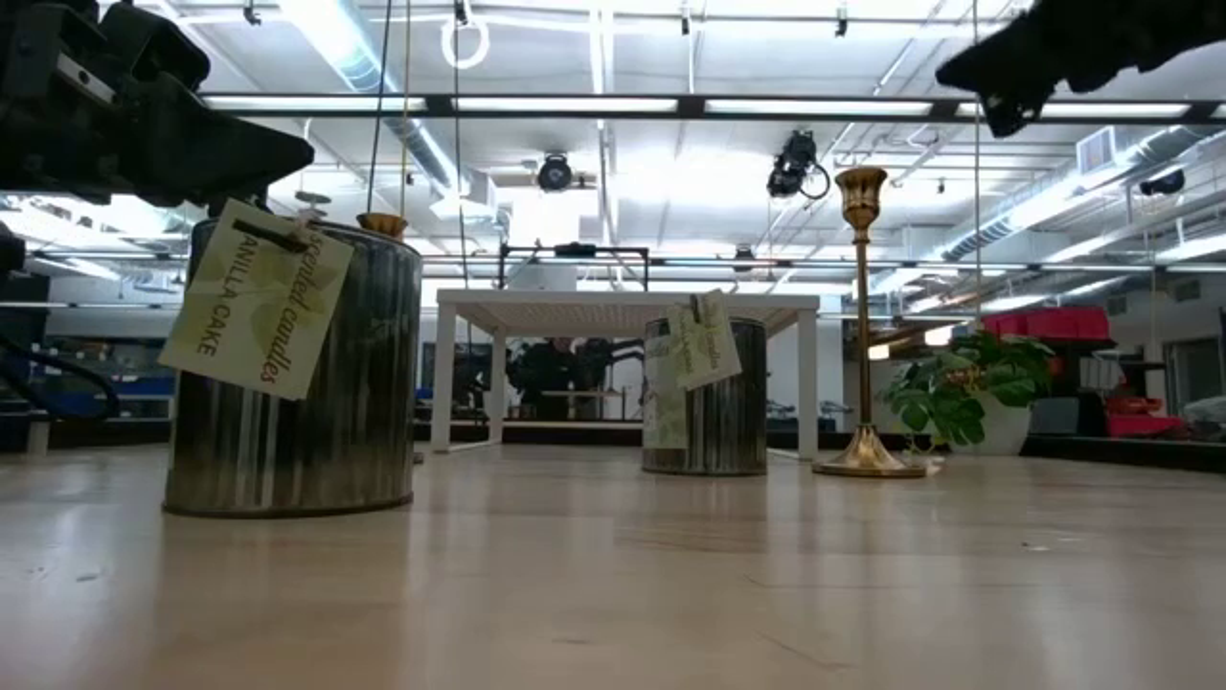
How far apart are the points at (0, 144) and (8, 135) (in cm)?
0.7
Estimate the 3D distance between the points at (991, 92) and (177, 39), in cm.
51.7
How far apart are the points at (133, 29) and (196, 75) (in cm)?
4.6
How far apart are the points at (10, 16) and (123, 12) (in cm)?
6.4
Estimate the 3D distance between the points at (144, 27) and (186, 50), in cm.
3.1
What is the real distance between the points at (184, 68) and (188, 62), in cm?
0.5
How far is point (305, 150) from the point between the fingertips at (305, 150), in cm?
0.4
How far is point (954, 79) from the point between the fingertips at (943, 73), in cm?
0.9
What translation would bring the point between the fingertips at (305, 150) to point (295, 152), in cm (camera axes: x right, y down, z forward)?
-0.2, 0.4, -0.8
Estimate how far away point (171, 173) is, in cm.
35.5
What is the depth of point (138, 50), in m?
0.369
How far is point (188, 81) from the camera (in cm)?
41.1
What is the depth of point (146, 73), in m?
0.380
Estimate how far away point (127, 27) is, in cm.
37.0
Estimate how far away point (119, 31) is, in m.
0.369
